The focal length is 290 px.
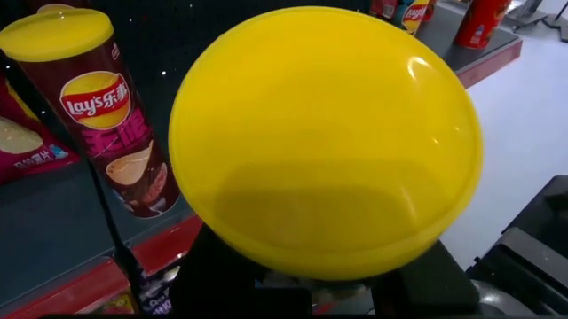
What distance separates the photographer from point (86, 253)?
0.985ft

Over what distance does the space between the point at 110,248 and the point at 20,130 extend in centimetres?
19.2

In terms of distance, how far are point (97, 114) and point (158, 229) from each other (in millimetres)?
147

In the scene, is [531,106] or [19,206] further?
[531,106]

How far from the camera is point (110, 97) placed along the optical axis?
218mm

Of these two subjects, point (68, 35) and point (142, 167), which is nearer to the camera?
point (68, 35)

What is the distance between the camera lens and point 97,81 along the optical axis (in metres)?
0.205

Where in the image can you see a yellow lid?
(324,141)

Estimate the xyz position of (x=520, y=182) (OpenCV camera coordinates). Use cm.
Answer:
(138.9, 9.7, 167.7)

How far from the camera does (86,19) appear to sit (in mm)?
204

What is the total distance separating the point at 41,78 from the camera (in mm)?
193

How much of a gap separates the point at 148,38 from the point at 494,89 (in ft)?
8.926

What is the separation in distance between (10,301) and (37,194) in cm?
13.5

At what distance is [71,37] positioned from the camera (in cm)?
18.9

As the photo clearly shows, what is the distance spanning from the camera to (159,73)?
20.02 inches

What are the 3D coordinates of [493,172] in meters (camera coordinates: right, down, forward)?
(1.264, 0.041, 1.721)

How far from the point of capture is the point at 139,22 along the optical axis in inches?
17.56

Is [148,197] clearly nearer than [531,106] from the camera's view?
Yes
